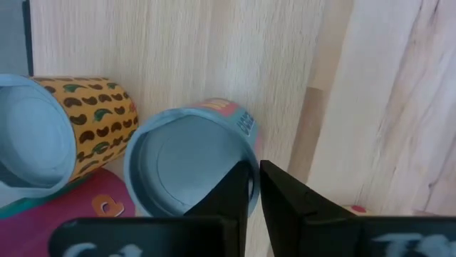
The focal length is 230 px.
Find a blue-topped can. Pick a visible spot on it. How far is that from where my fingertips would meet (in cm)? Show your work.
Where the fingertips would meet: pixel (251, 171), depth ≈ 11.0 cm
Blue-topped can: pixel (194, 140), depth ≈ 11.4 cm
Ahead = object depth − fingertip depth = 11.4 − 11.0 = 0.4 cm
Right of the fingertips ≈ -2.8 cm
Down from the fingertips ≈ -1.5 cm
Distance = √(ahead² + right² + down²) = √(0.4² + (-2.8)² + (-1.5)²) = 3.2 cm
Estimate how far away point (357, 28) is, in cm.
17.2
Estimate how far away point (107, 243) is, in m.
0.036
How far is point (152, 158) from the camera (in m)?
0.116
